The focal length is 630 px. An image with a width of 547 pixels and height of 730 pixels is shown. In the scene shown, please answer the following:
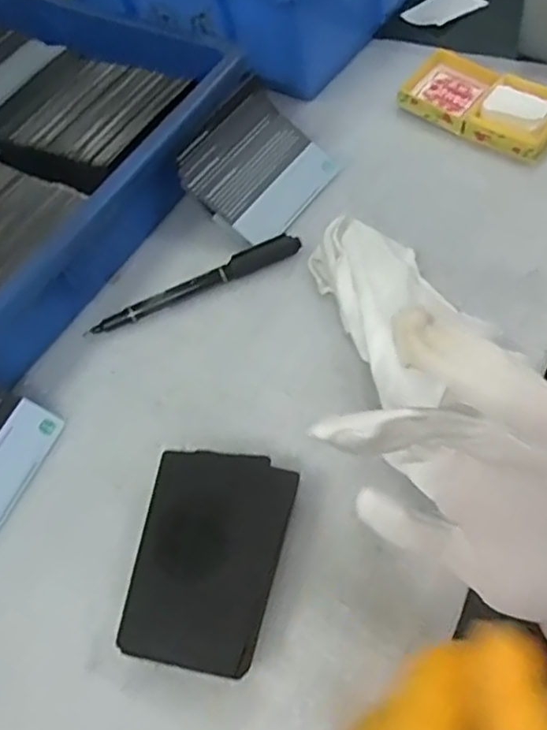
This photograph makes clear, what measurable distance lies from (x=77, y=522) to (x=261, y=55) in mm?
325

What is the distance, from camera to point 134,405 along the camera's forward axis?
35.5 centimetres

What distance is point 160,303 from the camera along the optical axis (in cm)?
37.6

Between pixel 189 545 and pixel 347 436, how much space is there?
0.118m

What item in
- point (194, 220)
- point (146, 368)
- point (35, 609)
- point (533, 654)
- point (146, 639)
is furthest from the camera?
point (194, 220)

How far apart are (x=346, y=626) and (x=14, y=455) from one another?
0.622 feet

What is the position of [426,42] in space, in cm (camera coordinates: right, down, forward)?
(11.8, -25.0, 46.1)

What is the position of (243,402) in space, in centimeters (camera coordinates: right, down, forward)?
(-1.5, 1.9, 34.7)

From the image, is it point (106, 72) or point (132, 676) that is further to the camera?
point (106, 72)

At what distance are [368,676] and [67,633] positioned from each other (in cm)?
13.5

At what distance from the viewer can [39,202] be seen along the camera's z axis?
37.0 cm

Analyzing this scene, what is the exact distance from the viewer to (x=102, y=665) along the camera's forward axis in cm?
29.4

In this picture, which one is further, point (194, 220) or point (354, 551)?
point (194, 220)

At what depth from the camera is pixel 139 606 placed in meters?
0.282

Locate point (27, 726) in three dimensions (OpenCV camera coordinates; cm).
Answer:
(-9.9, 14.8, 28.4)

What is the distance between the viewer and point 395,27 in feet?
1.564

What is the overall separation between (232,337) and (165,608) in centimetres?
14.8

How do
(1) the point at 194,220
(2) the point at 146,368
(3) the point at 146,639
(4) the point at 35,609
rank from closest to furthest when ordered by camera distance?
(3) the point at 146,639 < (4) the point at 35,609 < (2) the point at 146,368 < (1) the point at 194,220

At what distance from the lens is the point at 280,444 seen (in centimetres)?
33.2

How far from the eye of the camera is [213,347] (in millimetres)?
364

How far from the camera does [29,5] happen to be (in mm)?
474

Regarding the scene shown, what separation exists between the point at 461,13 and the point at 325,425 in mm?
419

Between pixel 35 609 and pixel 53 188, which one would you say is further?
pixel 53 188
